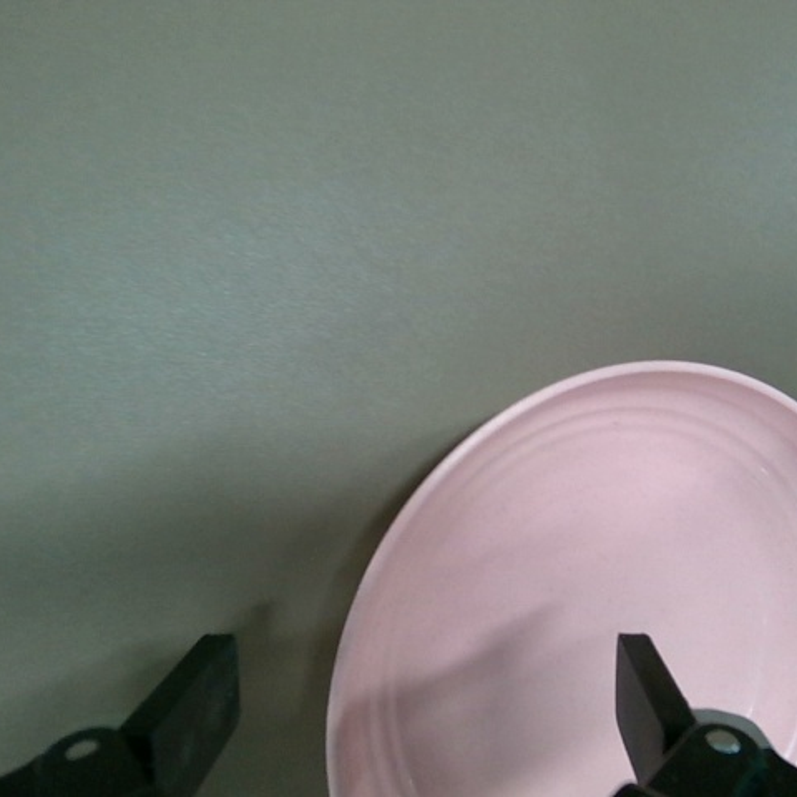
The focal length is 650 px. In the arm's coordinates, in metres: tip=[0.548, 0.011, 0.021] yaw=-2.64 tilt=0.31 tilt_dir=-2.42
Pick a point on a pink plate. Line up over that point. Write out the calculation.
Pink plate: pixel (646, 548)
Going straight down, the gripper lands at: (410, 620)
Gap right in the image ≈ 0.083 m
Gap up in the image ≈ 0.012 m
Image right, in the arm's axes = (cos(yaw), sin(yaw)) = (cos(-2.64), sin(-2.64)) = (-0.877, -0.481)
Image up, in the arm's axes = (-sin(yaw), cos(yaw)) = (0.481, -0.877)
Move = gap right × image right + gap up × image up = 0.083 × (-0.877, -0.481) + 0.012 × (0.481, -0.877) = (-0.067, -0.050) m
Target = tip + move = (0.548, 0.011) + (-0.067, -0.050) = (0.481, -0.039) m
Distance to move = √((-0.067)² + (-0.050)²) = 0.084 m
Lined up before moving (within 0.02 m)? 0.084 ≥ 0.02, so no
